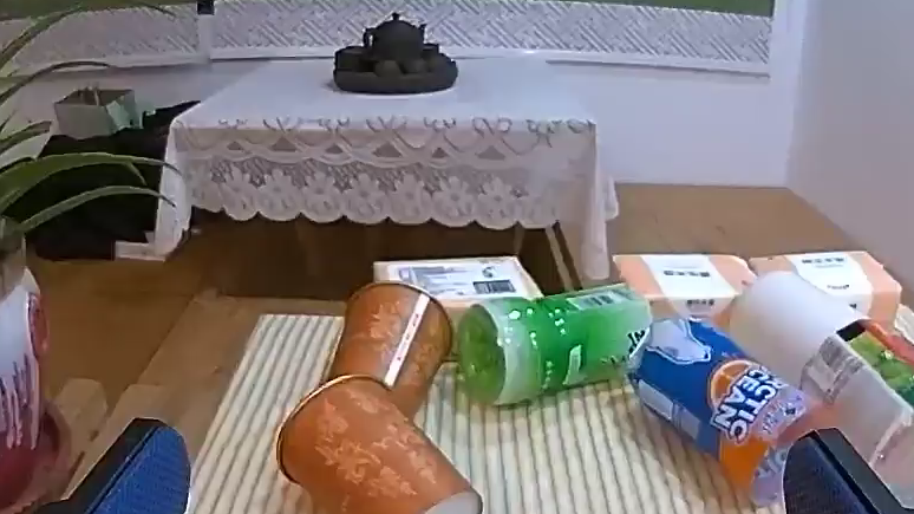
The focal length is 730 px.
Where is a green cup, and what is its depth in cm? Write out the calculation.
Pixel: (553, 349)
Edges: (547, 296), (558, 393)
Size in the image = sqrt((558 - 547)^2 + (393 - 296)^2) = 98 px
True size ≈ 6.1 cm
Depth = focal length * true size / size in the image = 730 * 6.1 / 98 = 45.4 cm
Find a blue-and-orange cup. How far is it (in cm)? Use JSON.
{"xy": [728, 405], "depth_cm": 37.1}
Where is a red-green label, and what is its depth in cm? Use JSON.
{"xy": [912, 365], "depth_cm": 34.4}
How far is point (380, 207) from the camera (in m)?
1.197
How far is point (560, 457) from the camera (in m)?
0.409
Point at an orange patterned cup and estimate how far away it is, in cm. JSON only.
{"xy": [373, 476], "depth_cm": 31.0}
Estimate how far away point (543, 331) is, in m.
0.440
